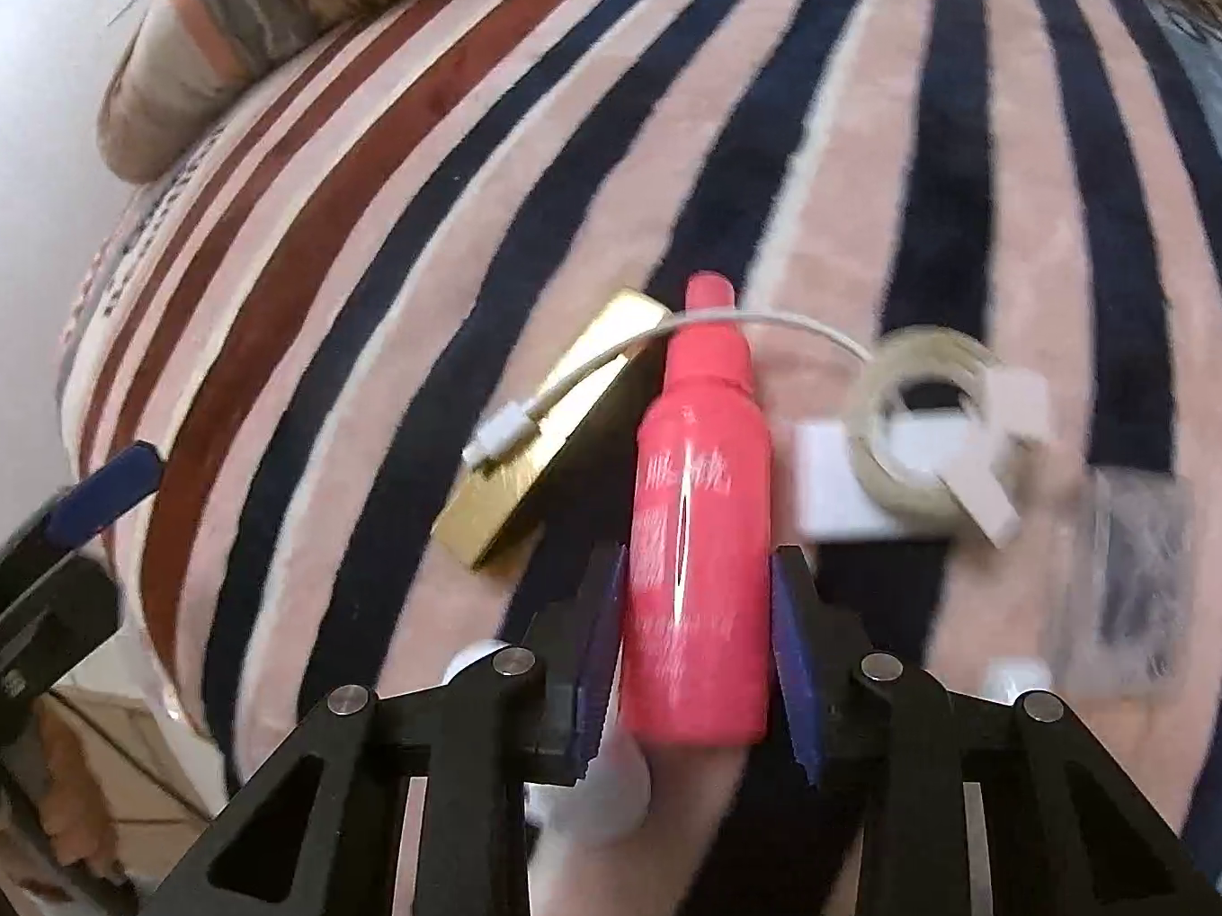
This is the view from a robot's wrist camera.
I need to know whether the pink plastic bottle is narrow enough for fingers that open to 1.9 cm. Is it? Answer: No
Relative to the gold rectangular box at <547, 455>, how far left/right, up/down and forward/back is the pink plastic bottle at <701, 527>, using the camera's directions? Give it in centimeters. A rough figure will do. Positive means right and up and forward. Answer: (4, -1, -3)
